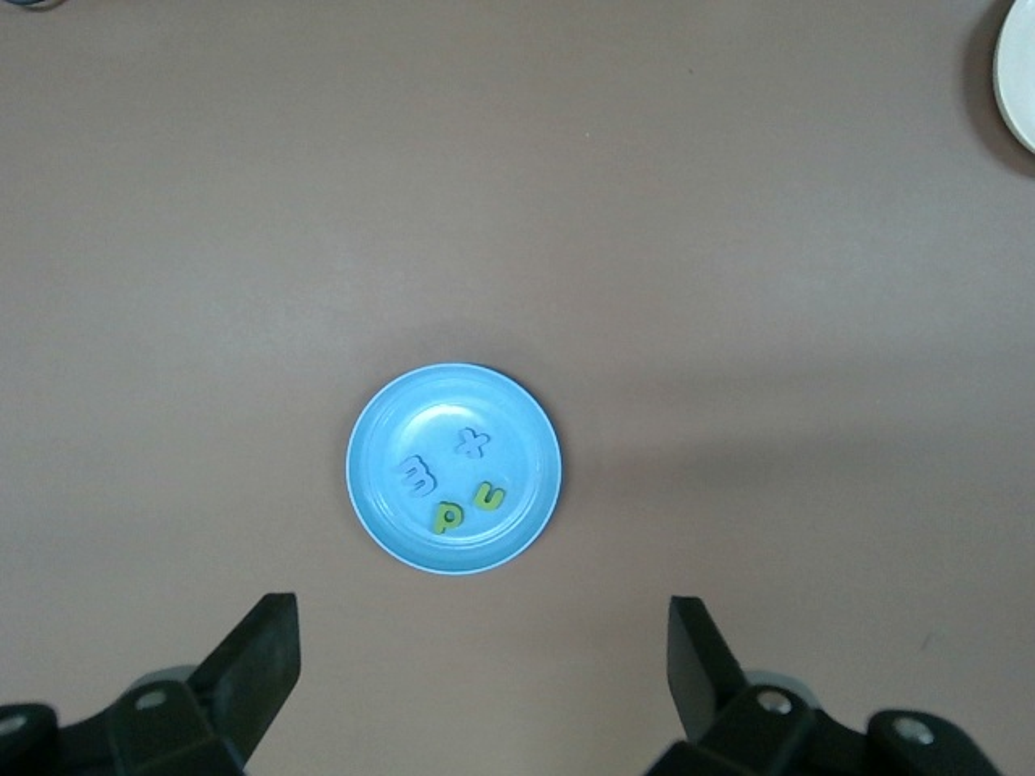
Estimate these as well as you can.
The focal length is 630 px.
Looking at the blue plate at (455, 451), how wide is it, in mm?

Around 200mm

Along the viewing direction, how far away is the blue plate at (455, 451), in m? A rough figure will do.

Around 0.60m

